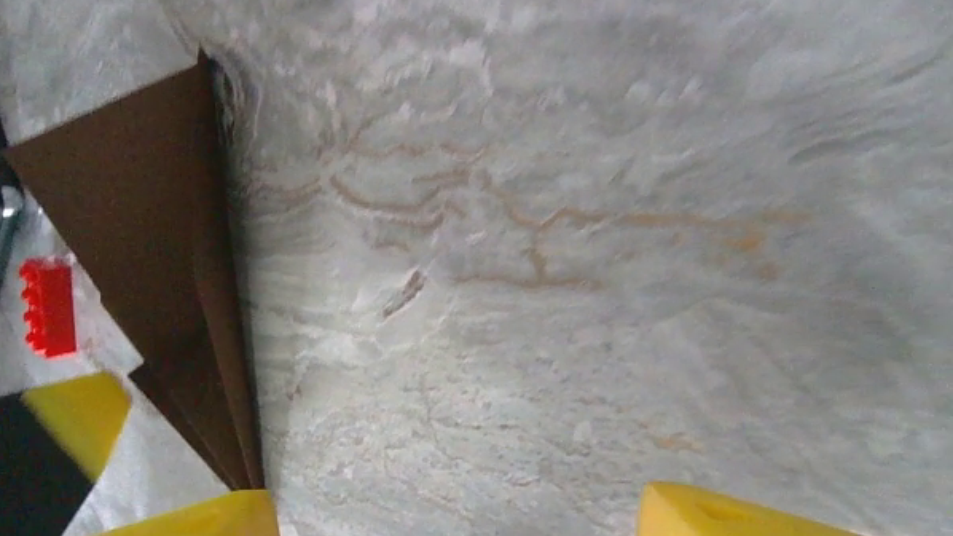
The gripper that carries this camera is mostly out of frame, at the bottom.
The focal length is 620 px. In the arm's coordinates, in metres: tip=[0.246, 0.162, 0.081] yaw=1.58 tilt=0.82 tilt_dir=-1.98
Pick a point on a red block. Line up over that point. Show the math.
Red block: pixel (47, 292)
Spot straight below the gripper: (668, 401)
Gap right in the picture ≈ -0.417 m
Gap up in the picture ≈ -0.010 m (measured in the arm's xy plane; from this camera angle, the point appears above the landing spot)
Picture right, in the arm's axes = (cos(yaw), sin(yaw)) = (cos(1.58), sin(1.58)) = (-0.009, 1.000)
Picture up, in the arm's axes = (-sin(yaw), cos(yaw)) = (-1.000, -0.009)
Move = gap right × picture right + gap up × picture up = -0.417 × (-0.009, 1.000) + (-0.010) × (-1.000, -0.009) = (0.014, -0.417) m
Goal = tip + move = (0.246, 0.162) + (0.014, -0.417) = (0.260, -0.255) m
Distance to move = √(0.014² + (-0.417)²) = 0.417 m
Lined up already (within 0.02 m)? 0.417 ≥ 0.02, so no
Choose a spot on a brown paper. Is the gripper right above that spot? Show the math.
Brown paper: pixel (128, 177)
Spot straight below the gripper: (668, 401)
Gap right in the picture ≈ -0.210 m
Gap up in the picture ≈ 0.058 m
Picture right, in the arm's axes = (cos(yaw), sin(yaw)) = (cos(1.58), sin(1.58)) = (-0.009, 1.000)
Picture up, in the arm's axes = (-sin(yaw), cos(yaw)) = (-1.000, -0.009)
Move = gap right × picture right + gap up × picture up = -0.210 × (-0.009, 1.000) + 0.058 × (-1.000, -0.009) = (-0.056, -0.211) m
Goal = tip + move = (0.246, 0.162) + (-0.056, -0.211) = (0.190, -0.049) m
Distance to move = √((-0.056)² + (-0.211)²) = 0.218 m
Lined up (within 0.02 m)? 0.218 ≥ 0.02, so no
